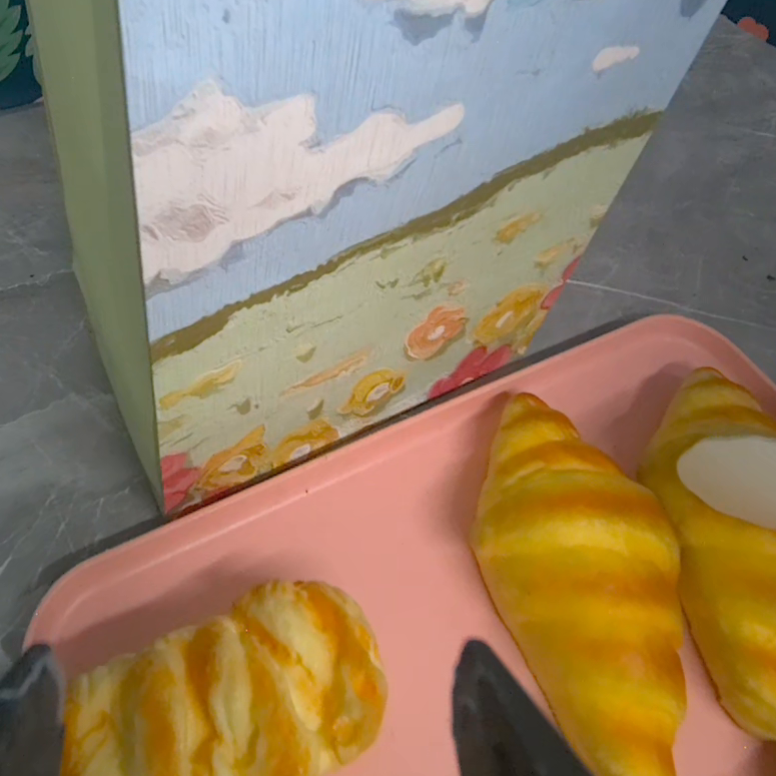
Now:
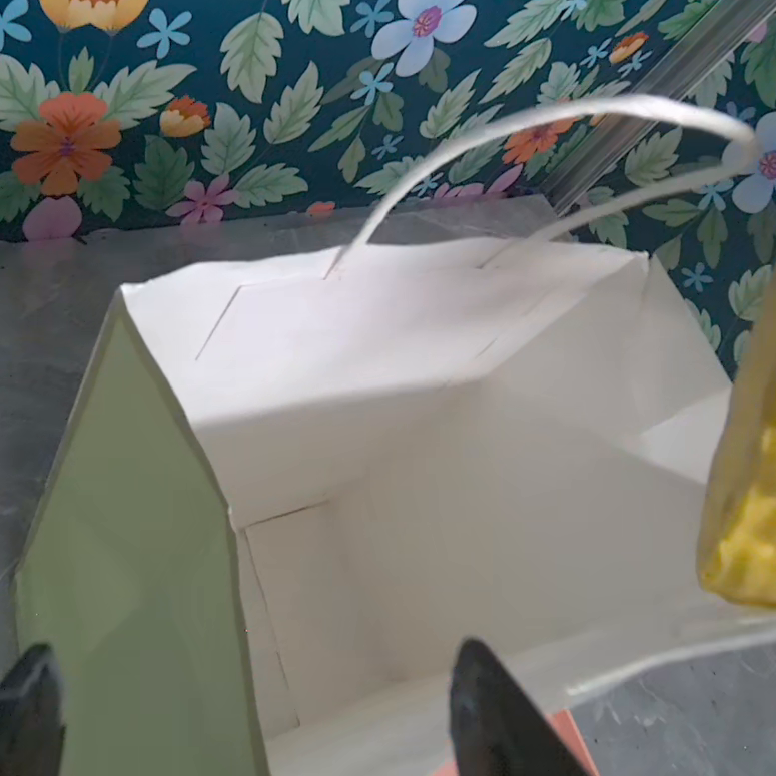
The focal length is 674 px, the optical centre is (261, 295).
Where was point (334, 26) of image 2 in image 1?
out of view
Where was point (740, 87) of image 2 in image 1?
out of view
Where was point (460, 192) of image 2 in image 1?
out of view
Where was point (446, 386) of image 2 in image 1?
out of view
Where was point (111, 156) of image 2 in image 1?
out of view
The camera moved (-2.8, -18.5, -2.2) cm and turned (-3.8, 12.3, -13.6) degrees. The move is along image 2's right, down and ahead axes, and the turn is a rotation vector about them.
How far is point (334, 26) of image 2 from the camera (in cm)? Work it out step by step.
Match in image 1: out of view, so can't triangulate
Estimated depth ≈ 45.7 cm
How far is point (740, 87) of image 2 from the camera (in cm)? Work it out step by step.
Match in image 1: out of view, so can't triangulate
Estimated depth ≈ 64.7 cm
